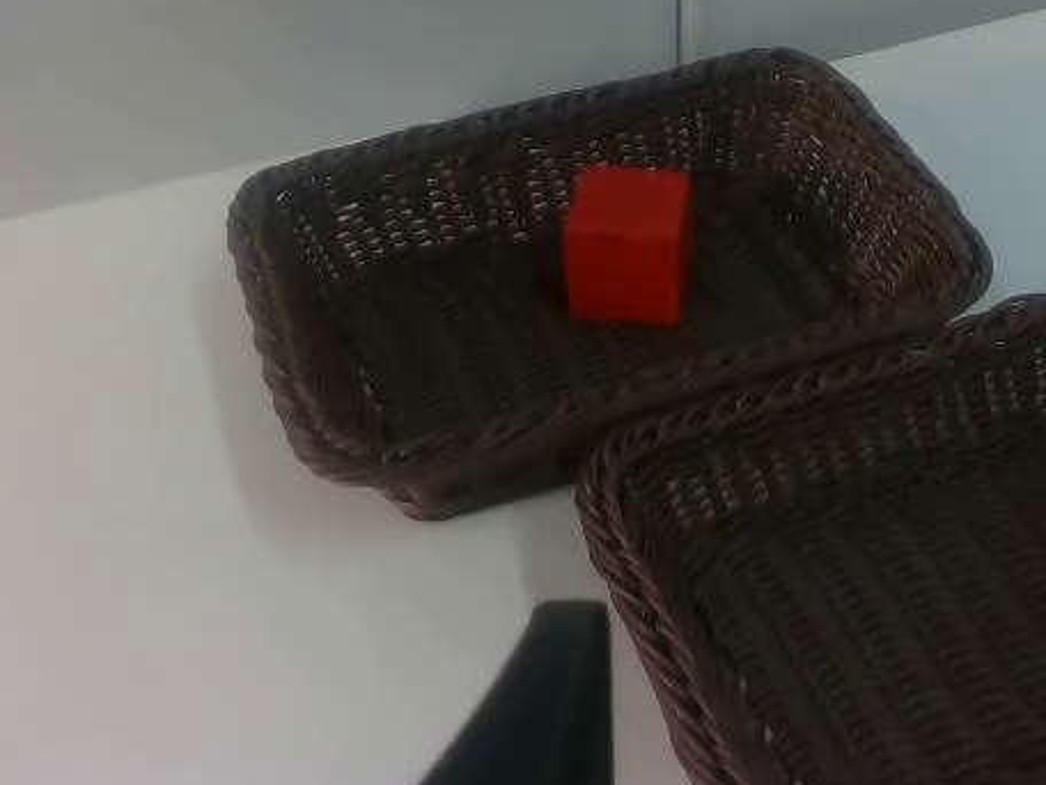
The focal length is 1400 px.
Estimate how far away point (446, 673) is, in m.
0.515
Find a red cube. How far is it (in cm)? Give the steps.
Location: (629, 246)
Opposite edges: (618, 323), (631, 167)
Apparent size = sqrt((631 - 618)^2 + (323 - 167)^2) = 157 px
True size ≈ 6.7 cm
Depth = focal length * true size / apparent size = 1400 * 6.7 / 157 = 59.7 cm
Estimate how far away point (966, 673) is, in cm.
50.2
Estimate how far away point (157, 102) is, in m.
0.673
